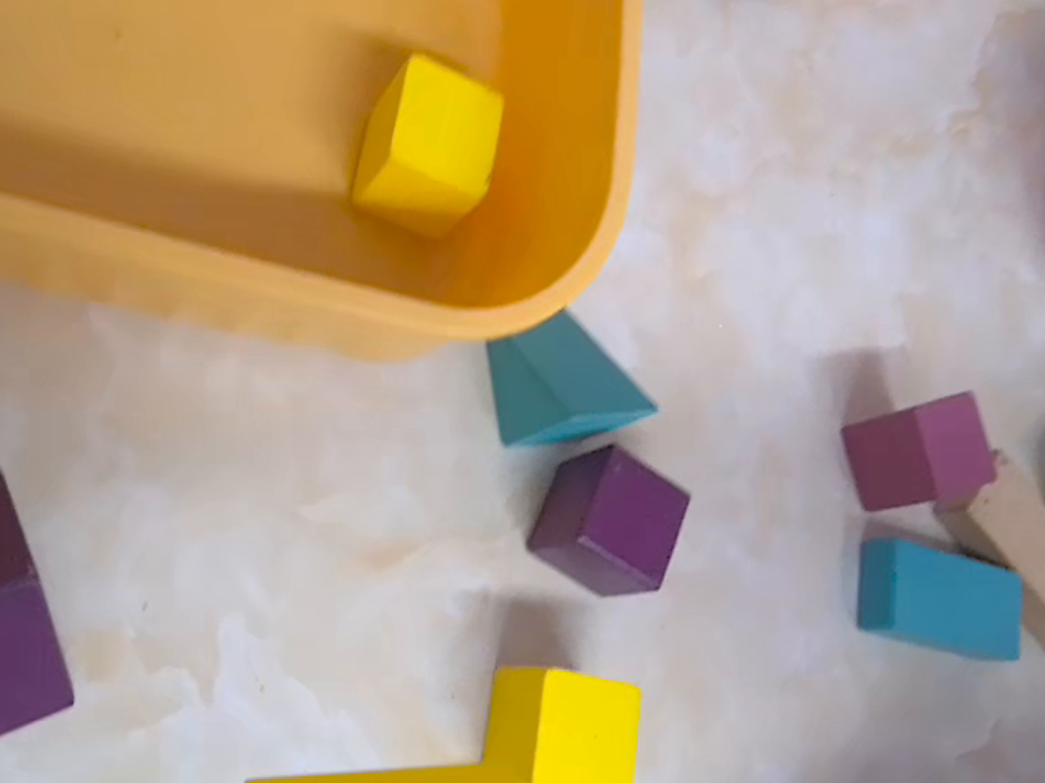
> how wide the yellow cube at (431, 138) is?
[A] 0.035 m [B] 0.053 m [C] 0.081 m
[A]
